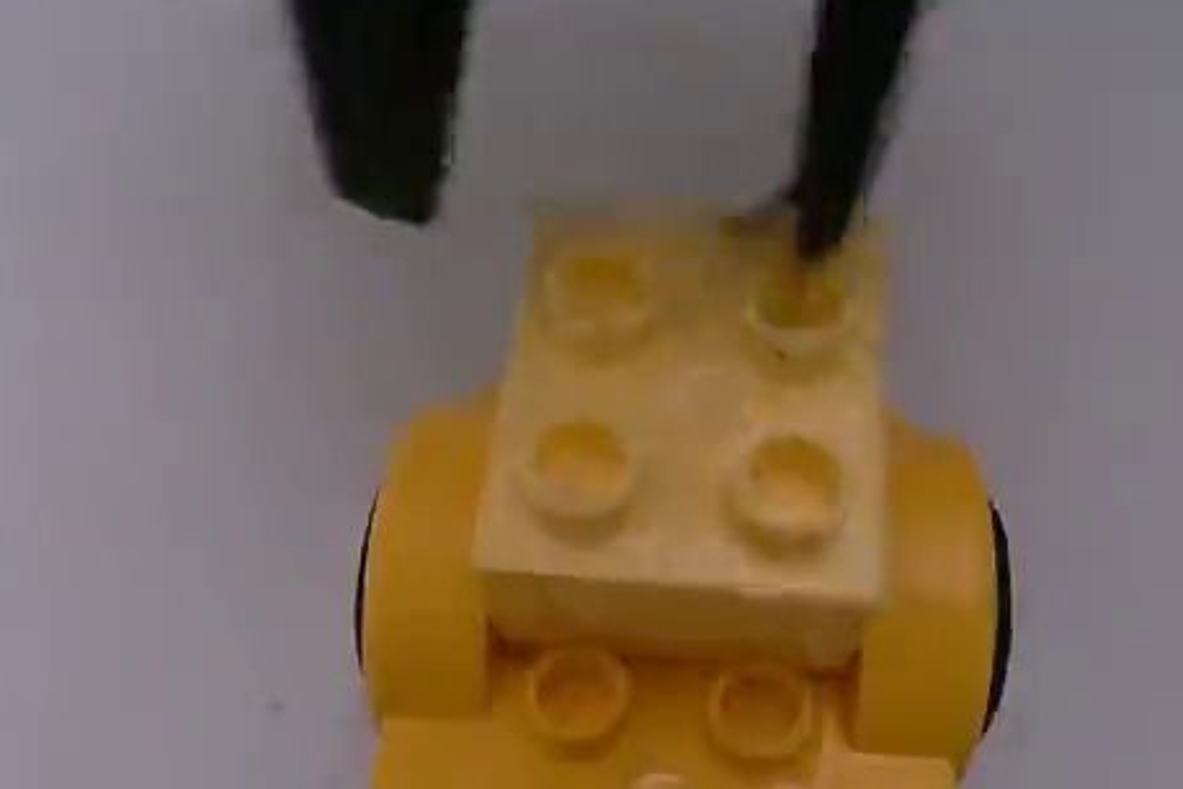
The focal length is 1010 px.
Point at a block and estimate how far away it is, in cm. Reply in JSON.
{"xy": [681, 504], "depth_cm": 8.1}
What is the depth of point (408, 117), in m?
0.07
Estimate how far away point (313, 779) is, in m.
0.11
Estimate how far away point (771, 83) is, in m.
0.18
